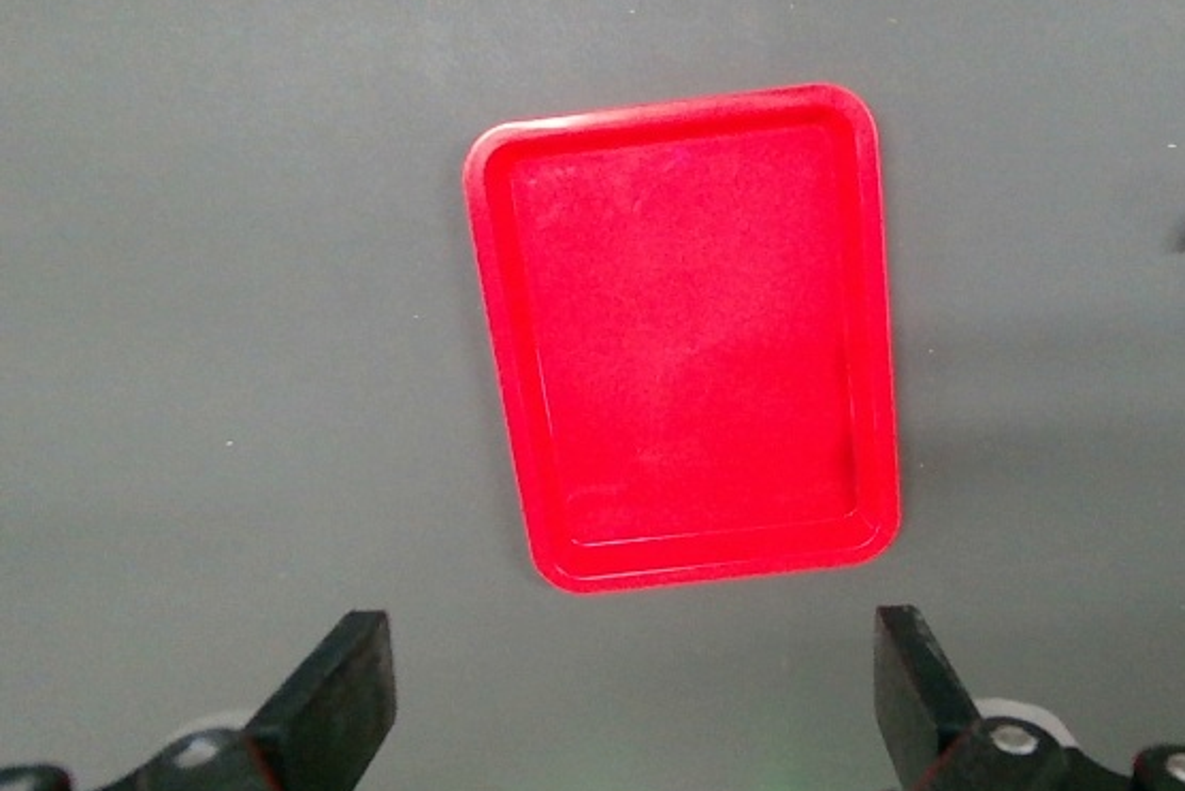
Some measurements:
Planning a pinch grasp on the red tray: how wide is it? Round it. 11 inches
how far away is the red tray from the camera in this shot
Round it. 22 inches
